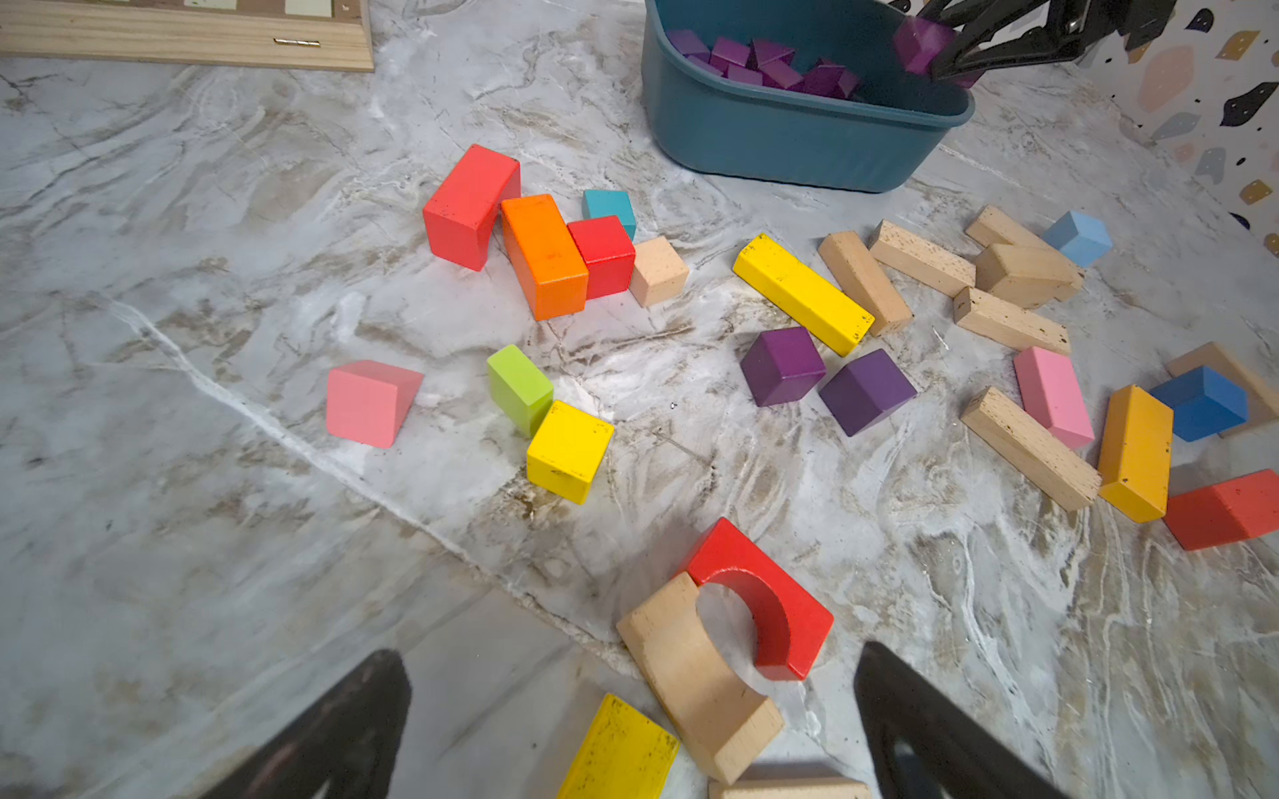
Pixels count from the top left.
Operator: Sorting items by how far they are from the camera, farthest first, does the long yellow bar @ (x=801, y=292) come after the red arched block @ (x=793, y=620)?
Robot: No
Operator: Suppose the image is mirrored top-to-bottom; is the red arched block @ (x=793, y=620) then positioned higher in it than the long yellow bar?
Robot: Yes
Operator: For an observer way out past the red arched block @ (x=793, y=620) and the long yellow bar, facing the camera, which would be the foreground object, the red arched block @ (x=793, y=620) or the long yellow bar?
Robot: The long yellow bar
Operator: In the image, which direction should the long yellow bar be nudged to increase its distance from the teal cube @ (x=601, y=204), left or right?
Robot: Right
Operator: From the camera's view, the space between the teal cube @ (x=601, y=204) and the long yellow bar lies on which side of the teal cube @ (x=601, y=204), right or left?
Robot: Right
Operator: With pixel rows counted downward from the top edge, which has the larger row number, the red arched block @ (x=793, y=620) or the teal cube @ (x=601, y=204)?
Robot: The red arched block
